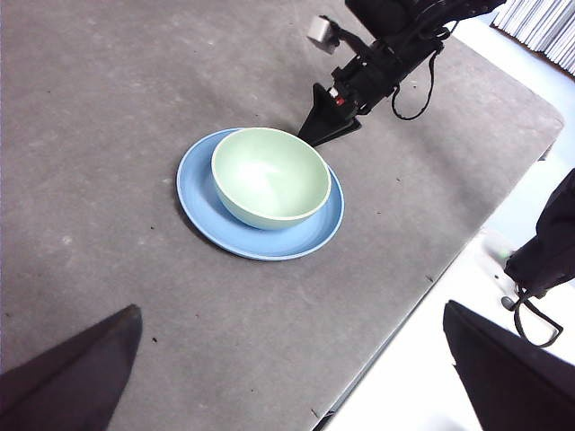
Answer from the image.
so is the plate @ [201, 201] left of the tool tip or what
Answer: yes
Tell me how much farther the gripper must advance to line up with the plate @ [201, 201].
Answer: 33.4 centimeters
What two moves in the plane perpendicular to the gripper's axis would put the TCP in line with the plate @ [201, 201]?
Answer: 10.6 centimeters left, 7.6 centimeters down
